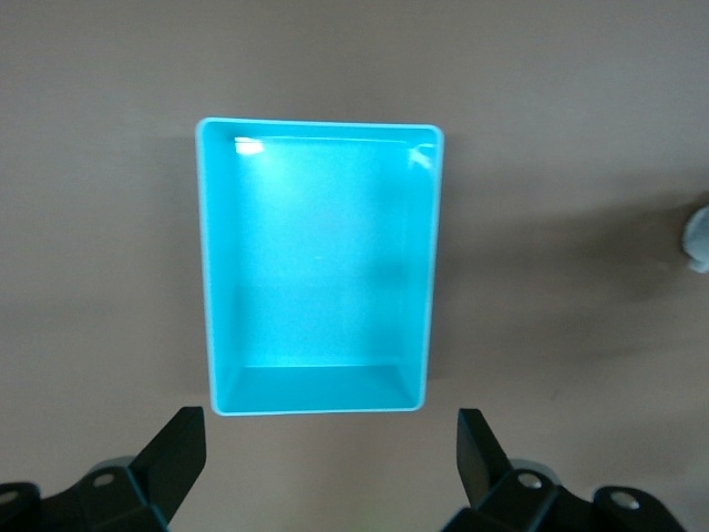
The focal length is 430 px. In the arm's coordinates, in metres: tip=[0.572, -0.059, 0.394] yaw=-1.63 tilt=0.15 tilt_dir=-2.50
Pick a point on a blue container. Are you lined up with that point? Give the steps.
Blue container: pixel (318, 213)
Where the gripper would land: (319, 257)
Error right in the image ≈ 0.001 m
Error up in the image ≈ 0.057 m
Image right, in the arm's axes = (cos(yaw), sin(yaw)) = (cos(-1.63), sin(-1.63)) = (-0.059, -0.998)
Image up, in the arm's axes = (-sin(yaw), cos(yaw)) = (0.998, -0.059)
Move = error right · image right + error up · image up = 0.001 · (-0.059, -0.998) + 0.057 · (0.998, -0.059) = (0.057, -0.004) m
Target = tip + move = (0.572, -0.059) + (0.057, -0.004) = (0.629, -0.063) m
Distance to move = √(0.057² + (-0.004)²) = 0.057 m
Lined up (within 0.02 m)? 0.057 ≥ 0.02, so no
